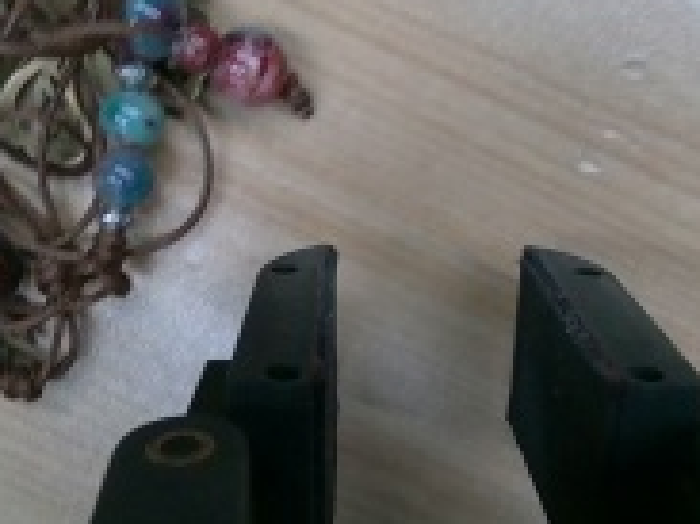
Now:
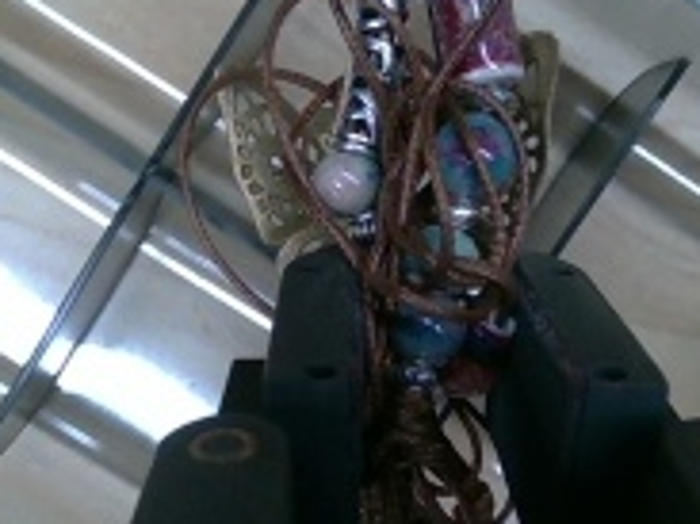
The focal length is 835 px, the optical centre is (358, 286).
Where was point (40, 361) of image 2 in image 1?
out of view
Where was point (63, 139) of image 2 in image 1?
out of view
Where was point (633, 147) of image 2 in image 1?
out of view
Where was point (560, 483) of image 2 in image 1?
on the gripper
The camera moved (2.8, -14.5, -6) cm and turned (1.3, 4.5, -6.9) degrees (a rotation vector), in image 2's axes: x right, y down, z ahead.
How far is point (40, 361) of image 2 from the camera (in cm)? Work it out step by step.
In image 1: out of view, so can't triangulate
Depth by eye ≈ 15.4 cm
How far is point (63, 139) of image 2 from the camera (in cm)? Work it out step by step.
In image 1: out of view, so can't triangulate
Depth by eye ≈ 15.0 cm
